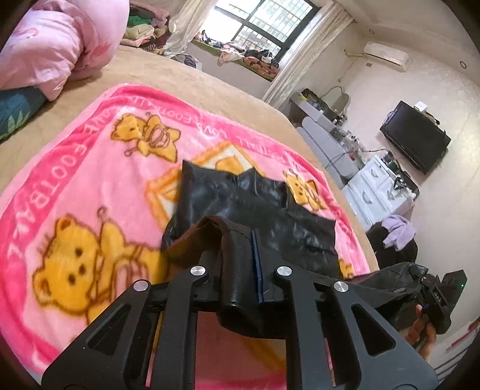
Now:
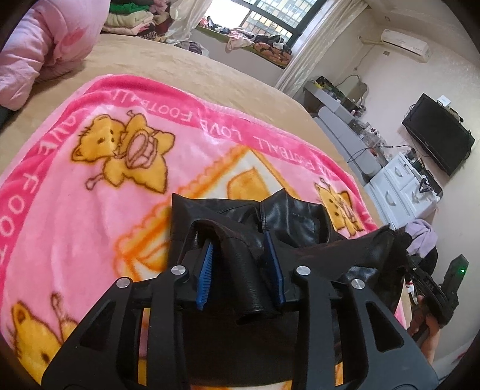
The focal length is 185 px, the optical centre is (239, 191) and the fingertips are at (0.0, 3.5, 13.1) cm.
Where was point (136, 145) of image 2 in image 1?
[156, 134]
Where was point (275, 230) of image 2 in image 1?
[245, 190]
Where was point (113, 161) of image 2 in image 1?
[142, 142]
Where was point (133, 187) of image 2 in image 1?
[156, 157]
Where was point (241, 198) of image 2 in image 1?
[224, 170]
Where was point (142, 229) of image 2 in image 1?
[163, 179]
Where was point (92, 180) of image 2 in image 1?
[129, 151]
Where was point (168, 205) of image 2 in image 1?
[179, 168]
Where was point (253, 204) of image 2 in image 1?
[232, 174]
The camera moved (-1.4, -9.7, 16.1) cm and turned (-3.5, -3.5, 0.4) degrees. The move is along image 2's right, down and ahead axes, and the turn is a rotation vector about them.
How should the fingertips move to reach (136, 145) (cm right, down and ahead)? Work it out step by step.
Same point in image 1: (156, 134)
Lens distortion: large, but it has little effect on this depth
Corrected for the turn = (156, 134) rotated by (3.5, 3.5, -0.4) degrees = (167, 124)
Parallax in x = 167 - 136 = 31 px
Pixels from centre = 167 - 239 = -72 px
Depth = (focal length · move right - pixels from centre · move ahead) / parallax = (185 · (-1.4) - (-72) · 16.1) / 31 = (-259 - (-1159.2)) / 31 = 900.2 / 31 = 29.0 cm
Right of the camera ≈ -18.5 cm
Down from the camera ≈ -8.3 cm
Offset = (right, down, depth) - fingertips = (-18.5, -8.3, 29.0) - (0.0, 3.5, 13.1) = (-18.5, -11.8, 15.9) cm
Between the fingers? no
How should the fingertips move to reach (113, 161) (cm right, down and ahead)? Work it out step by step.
Same point in image 1: (142, 142)
Lens distortion: too large to triangulate
Depth by eye ≈ 24.5 cm
Right of the camera ≈ -20.3 cm
Down from the camera ≈ -4.8 cm
Offset = (right, down, depth) - fingertips = (-20.3, -4.8, 24.5) - (0.0, 3.5, 13.1) = (-20.3, -8.3, 11.4) cm
Between the fingers? no
